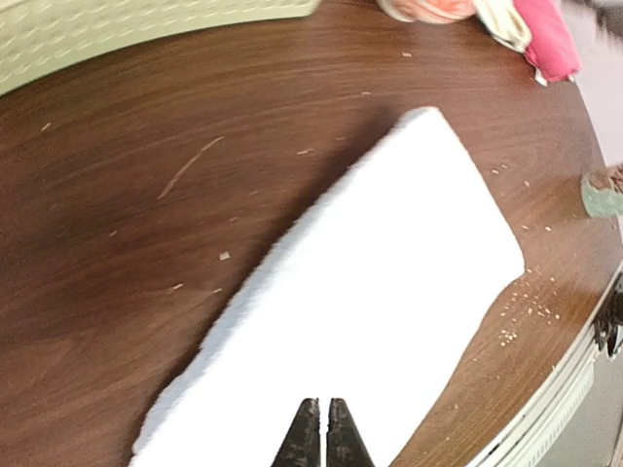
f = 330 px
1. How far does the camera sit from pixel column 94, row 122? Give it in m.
0.167 meters.
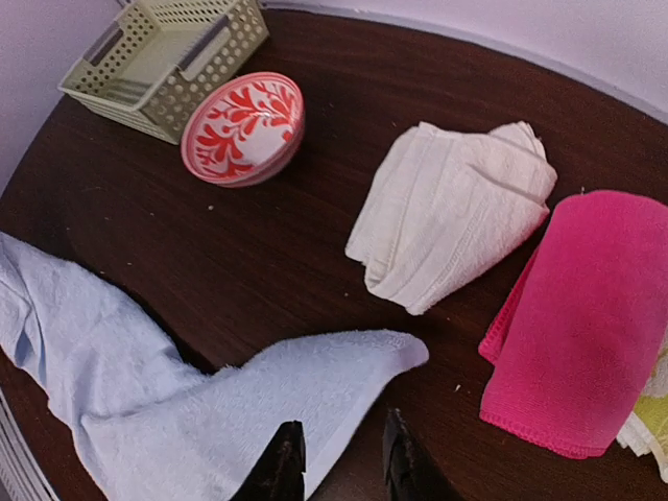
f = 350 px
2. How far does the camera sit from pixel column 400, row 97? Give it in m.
0.313 meters.
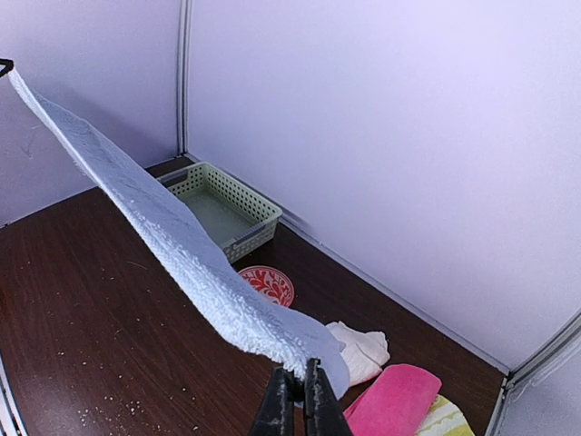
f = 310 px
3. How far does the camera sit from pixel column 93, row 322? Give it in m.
0.456 meters.
